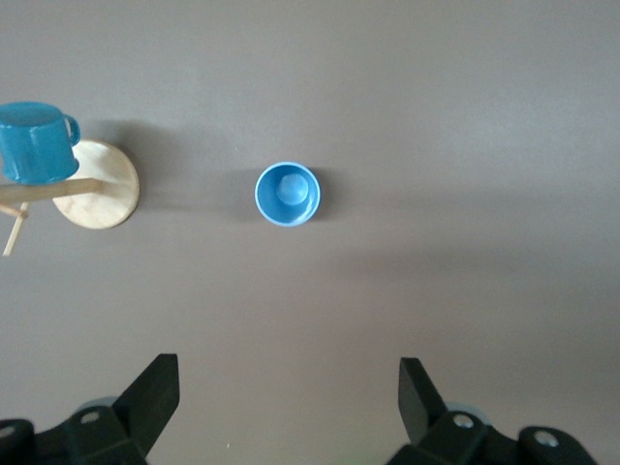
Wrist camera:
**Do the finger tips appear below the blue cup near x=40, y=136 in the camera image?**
Yes.

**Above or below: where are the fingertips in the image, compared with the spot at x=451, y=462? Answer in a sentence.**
In the image, the fingertips are above the spot at x=451, y=462.

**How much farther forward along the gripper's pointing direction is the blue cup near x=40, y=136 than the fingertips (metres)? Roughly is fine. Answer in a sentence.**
Only counting the approach direction, the blue cup near x=40, y=136 is forward of the fingertip plane by 0.25m.

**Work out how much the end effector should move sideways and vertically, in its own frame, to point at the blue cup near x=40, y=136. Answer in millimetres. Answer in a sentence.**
In the gripper's frame, pointing the fingers straight at the blue cup near x=40, y=136 calls for a shift of 282mm to the left and 149mm up.

